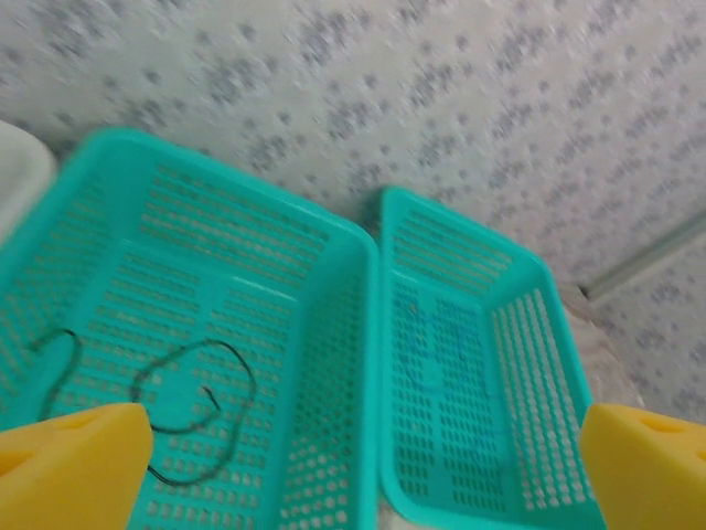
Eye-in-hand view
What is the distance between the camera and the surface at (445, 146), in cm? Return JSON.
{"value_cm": 48.2}
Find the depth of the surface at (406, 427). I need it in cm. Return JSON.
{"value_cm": 44.7}
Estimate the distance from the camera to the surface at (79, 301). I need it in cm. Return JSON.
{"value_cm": 35.2}
